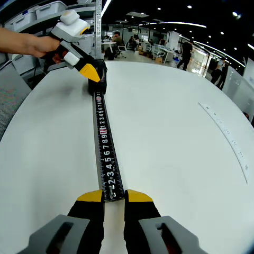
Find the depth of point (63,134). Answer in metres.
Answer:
About 0.167 metres.
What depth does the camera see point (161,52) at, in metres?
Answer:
Around 3.607 metres.
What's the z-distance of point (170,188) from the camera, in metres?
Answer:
Somewhere near 0.128 metres.
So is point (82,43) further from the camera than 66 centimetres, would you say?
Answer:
yes
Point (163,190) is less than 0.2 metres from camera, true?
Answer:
yes
